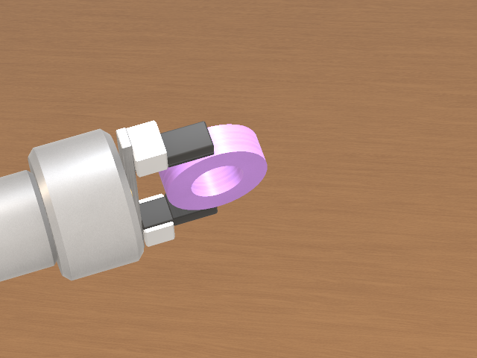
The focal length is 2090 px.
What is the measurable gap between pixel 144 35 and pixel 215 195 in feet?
8.92

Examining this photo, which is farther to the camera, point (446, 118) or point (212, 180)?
point (446, 118)

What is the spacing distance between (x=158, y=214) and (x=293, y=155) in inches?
85.26

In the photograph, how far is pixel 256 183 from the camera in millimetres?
1236

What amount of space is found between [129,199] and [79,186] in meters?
0.03

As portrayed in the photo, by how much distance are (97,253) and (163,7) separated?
2.88 meters

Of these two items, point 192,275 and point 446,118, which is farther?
point 446,118

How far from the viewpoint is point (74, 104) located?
3703mm

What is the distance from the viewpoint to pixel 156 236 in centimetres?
125.0

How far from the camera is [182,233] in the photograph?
322.5 centimetres

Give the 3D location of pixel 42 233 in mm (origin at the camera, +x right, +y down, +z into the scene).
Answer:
(-111, 31, 1182)

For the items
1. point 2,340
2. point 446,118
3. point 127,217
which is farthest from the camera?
point 446,118

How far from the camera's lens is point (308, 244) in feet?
10.30

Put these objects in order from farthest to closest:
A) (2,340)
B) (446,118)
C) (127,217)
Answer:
(446,118) > (2,340) > (127,217)

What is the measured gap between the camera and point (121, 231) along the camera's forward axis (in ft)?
3.87

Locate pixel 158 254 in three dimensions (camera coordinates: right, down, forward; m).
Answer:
(-0.122, 0.115, 3.175)

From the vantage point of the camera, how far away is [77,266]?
1.19 meters

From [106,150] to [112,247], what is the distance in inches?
2.18

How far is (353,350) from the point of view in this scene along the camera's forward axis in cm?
286.2

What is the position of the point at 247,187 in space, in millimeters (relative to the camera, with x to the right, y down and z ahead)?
(5, 5, 1237)

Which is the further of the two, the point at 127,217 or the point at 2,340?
the point at 2,340

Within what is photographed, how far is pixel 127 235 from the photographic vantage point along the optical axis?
118.3 cm

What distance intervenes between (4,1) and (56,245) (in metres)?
3.06
